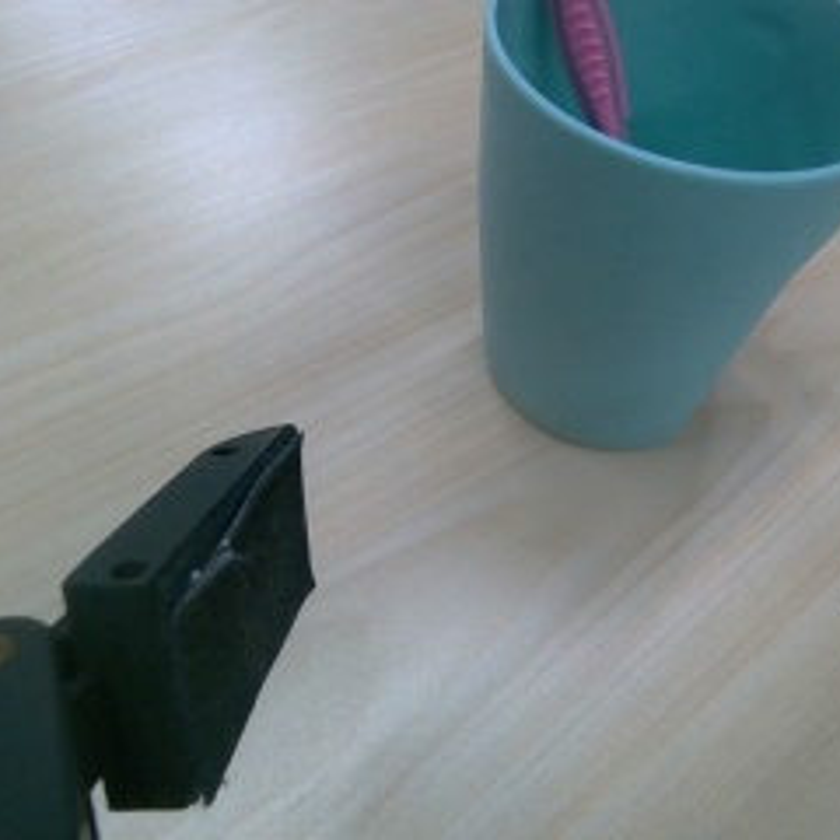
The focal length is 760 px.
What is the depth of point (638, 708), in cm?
17.7
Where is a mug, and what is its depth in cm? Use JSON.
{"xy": [663, 246], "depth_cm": 14.1}
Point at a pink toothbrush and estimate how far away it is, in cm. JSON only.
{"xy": [593, 61], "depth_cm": 17.0}
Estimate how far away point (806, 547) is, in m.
0.206
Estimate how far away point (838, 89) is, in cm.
17.3
